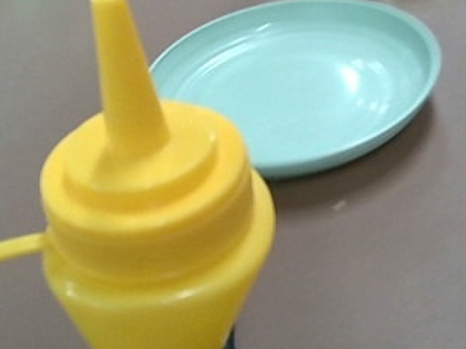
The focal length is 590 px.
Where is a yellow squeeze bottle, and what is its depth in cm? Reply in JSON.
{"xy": [156, 200], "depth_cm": 9.3}
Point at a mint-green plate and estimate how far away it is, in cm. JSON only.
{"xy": [317, 78], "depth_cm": 41.1}
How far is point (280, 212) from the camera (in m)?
0.32
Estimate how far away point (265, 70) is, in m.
0.43
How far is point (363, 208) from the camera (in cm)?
31.2
